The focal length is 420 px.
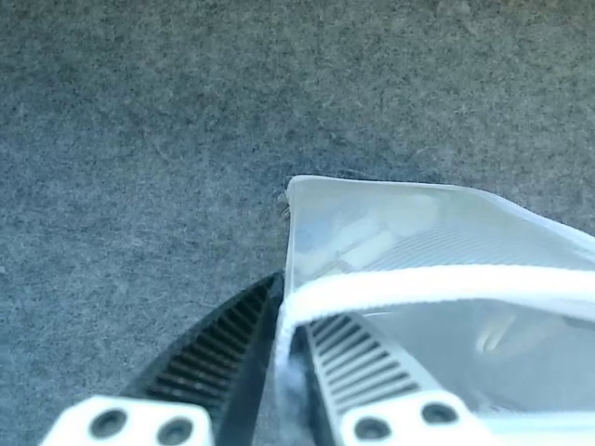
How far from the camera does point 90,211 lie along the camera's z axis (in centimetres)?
29.7

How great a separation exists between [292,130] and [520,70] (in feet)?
0.57

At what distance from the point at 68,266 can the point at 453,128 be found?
289 mm

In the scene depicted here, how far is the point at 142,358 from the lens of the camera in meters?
0.29

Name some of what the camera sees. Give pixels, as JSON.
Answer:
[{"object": "open pouch", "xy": [436, 231]}]

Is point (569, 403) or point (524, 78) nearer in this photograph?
point (569, 403)

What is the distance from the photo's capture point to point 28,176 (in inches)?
11.80

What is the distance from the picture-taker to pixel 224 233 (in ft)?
0.97

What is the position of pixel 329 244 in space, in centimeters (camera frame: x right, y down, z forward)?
(2.1, 1.3, 26.9)

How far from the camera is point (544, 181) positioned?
30.1 cm

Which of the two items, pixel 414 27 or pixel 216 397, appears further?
pixel 414 27

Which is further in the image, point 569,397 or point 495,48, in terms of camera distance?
point 495,48

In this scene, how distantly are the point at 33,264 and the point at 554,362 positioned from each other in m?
0.35

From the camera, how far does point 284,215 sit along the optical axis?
296 mm

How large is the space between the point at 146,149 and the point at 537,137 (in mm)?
282

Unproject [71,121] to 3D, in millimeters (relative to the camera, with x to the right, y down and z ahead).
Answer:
(-162, -74, 303)

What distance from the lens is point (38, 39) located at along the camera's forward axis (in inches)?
12.18

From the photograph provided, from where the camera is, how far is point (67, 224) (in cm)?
29.6
